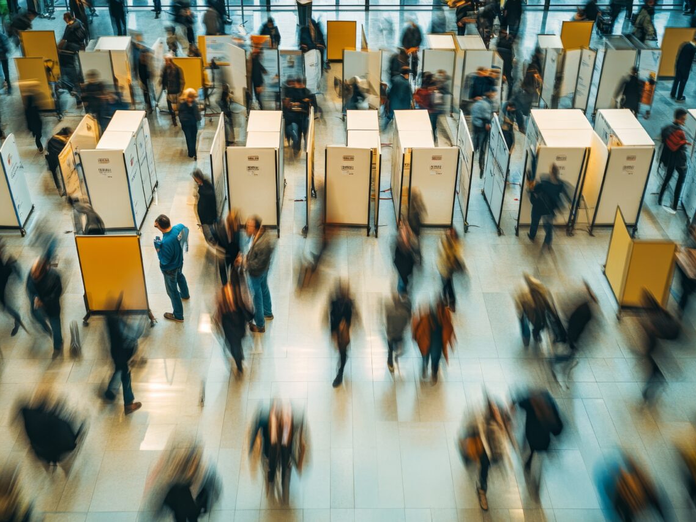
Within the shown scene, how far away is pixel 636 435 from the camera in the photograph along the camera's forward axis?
9.04m

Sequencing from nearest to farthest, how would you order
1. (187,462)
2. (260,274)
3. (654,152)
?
(187,462)
(260,274)
(654,152)

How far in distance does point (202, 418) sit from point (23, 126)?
1026cm

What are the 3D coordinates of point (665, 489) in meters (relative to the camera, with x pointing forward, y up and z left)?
(8.36, -2.59, -3.60)

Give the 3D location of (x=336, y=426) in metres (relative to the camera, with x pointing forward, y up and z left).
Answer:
(9.19, -2.07, 0.14)

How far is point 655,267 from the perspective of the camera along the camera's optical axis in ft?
34.3

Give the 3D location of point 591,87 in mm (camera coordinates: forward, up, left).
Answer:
(17500, 4112, -5767)

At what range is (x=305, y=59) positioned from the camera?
1720cm

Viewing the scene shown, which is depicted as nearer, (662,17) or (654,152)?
(654,152)

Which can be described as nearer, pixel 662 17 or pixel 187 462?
pixel 187 462

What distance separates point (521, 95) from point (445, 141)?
2045mm

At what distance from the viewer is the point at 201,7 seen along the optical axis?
79.2 ft

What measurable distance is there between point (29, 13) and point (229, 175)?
36.5 feet

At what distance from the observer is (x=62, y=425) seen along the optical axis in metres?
7.39

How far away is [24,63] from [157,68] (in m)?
3.08

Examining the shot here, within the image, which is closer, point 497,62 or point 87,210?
point 87,210

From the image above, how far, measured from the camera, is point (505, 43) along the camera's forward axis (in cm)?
1769

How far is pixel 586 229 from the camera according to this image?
42.7ft

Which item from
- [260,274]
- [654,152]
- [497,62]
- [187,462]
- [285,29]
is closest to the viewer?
[187,462]

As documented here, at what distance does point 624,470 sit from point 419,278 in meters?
4.86

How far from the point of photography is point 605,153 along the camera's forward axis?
40.0 ft

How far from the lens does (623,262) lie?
10.8 meters

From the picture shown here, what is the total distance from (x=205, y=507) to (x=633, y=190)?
8.90 metres
